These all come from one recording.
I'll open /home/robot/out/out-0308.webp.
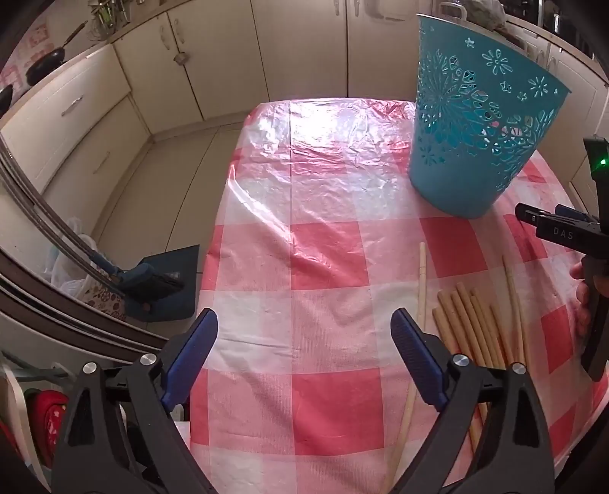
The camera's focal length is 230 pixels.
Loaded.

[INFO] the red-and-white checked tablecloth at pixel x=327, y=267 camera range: 16.7 cm.
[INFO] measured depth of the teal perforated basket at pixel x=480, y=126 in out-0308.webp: 10.2 cm.
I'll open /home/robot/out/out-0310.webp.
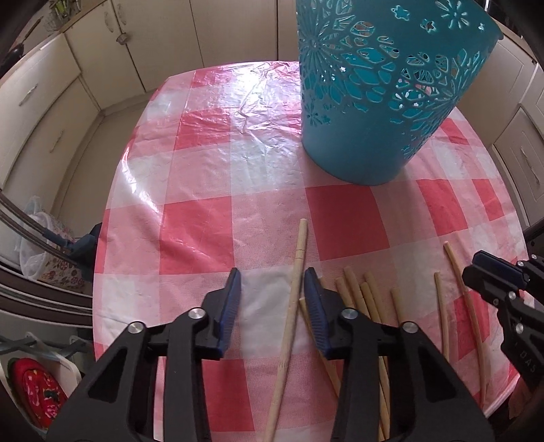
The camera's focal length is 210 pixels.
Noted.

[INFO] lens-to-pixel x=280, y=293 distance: 12.4 cm.
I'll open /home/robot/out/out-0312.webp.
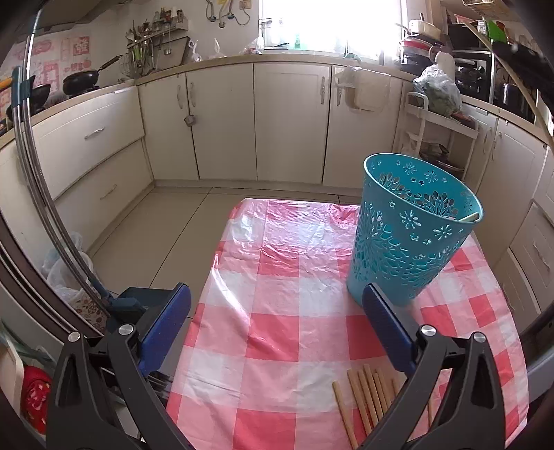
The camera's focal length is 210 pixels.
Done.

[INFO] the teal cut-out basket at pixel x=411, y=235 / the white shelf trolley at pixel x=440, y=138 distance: 115.9 cm.
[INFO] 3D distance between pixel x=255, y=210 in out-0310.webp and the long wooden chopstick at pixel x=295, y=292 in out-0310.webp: 6.3 cm.
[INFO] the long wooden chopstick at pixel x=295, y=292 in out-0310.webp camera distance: 12.3 cm.
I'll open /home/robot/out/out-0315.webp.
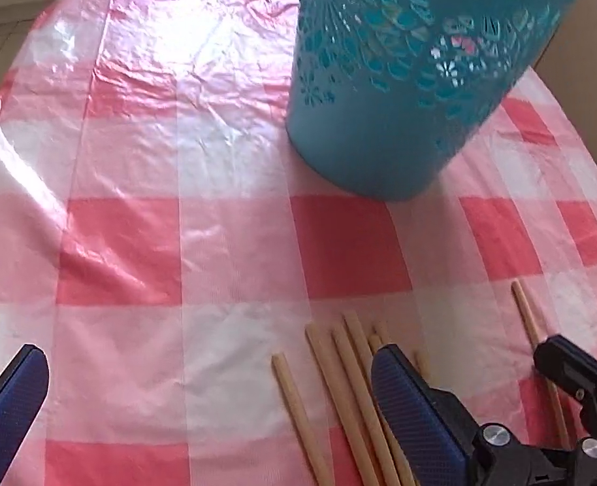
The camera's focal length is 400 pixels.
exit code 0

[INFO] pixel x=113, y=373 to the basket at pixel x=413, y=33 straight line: 17.0 cm.
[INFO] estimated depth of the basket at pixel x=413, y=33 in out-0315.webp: 12.8 cm.
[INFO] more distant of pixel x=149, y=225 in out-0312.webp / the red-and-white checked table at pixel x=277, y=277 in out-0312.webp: Pixel x=149, y=225 in out-0312.webp.
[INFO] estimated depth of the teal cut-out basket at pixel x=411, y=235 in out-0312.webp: 14.2 cm.
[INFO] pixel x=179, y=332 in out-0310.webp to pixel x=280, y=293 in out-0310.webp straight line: 7.1 cm.
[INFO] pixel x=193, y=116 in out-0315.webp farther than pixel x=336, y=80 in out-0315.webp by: 5.1 cm.
